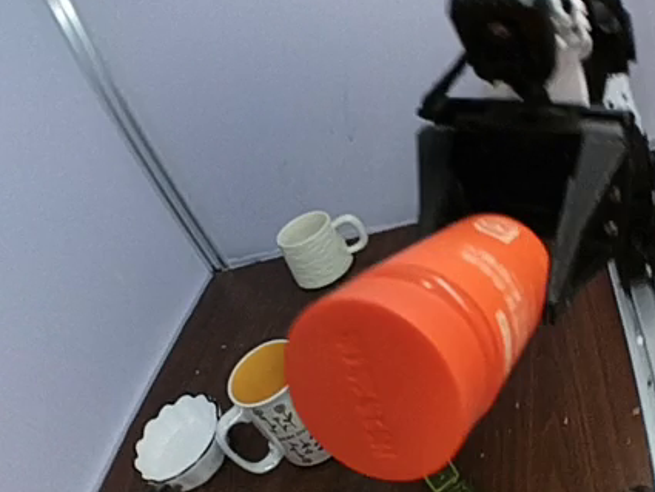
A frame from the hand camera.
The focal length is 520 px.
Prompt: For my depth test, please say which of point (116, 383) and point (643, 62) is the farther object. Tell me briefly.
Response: Point (116, 383) sits farther back.

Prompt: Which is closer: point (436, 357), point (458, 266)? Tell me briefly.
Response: It looks like point (436, 357) is nearer.

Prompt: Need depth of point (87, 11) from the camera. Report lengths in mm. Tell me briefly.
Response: 828 mm or so.

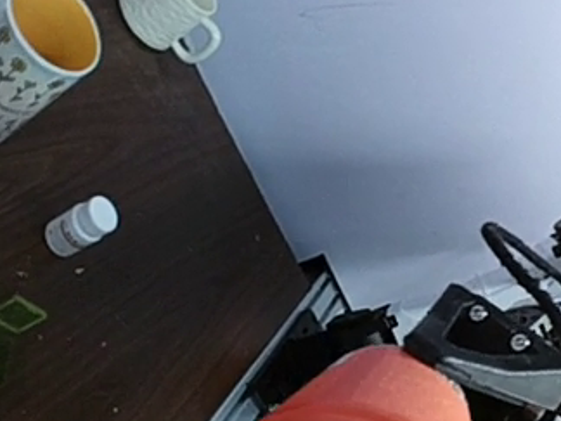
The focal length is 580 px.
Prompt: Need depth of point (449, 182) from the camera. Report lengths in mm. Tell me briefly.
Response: 773 mm or so.

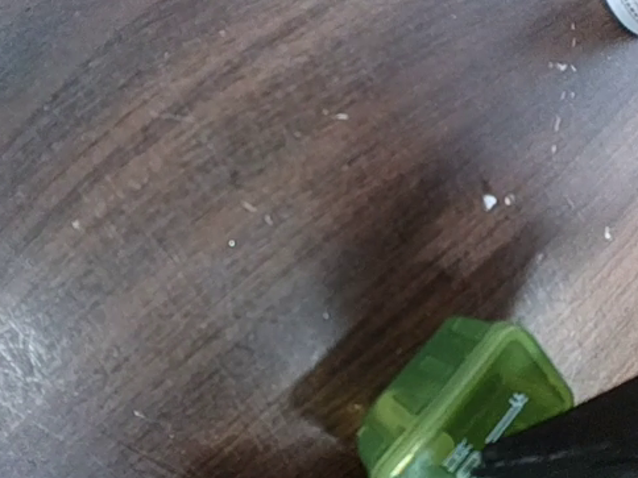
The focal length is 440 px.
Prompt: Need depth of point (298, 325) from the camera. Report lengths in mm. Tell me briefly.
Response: 87 mm or so.

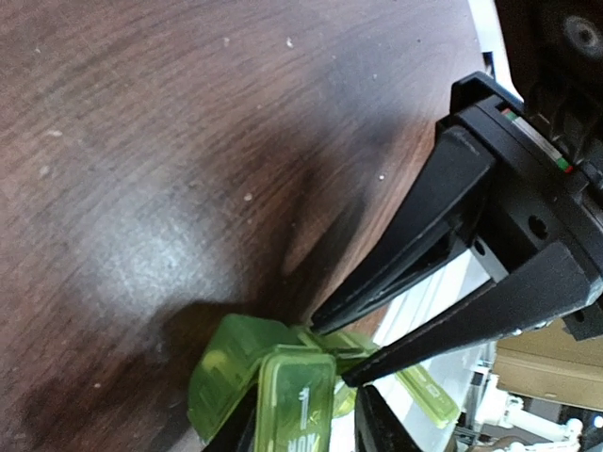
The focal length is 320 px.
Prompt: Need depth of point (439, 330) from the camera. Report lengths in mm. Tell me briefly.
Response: 82 mm or so.

